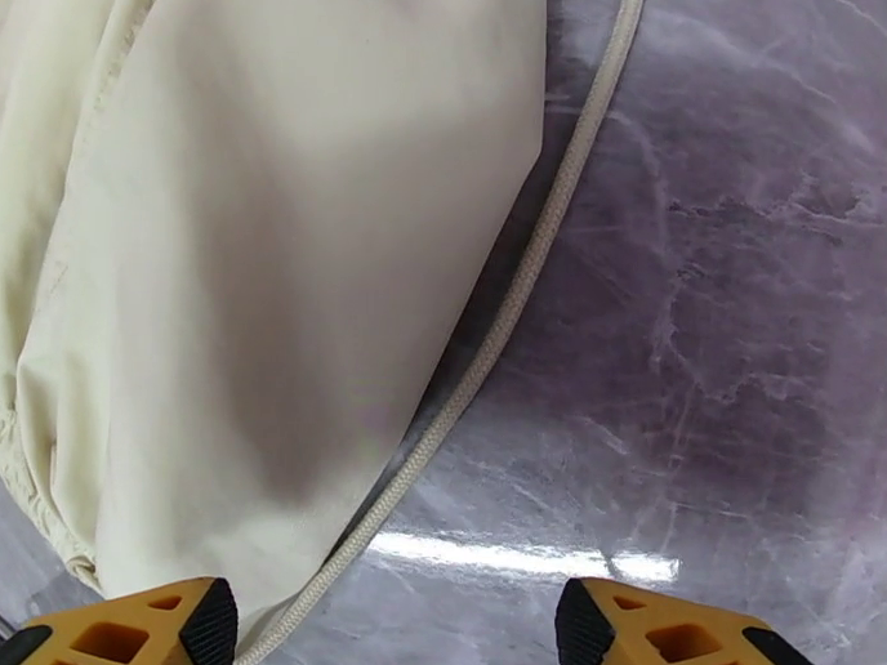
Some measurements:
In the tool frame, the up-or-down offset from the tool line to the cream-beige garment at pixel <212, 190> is 65 mm up.
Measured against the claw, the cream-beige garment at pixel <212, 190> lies left.
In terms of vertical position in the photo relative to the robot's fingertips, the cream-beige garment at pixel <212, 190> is further up.
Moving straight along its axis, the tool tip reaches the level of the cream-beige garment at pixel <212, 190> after 43 mm.
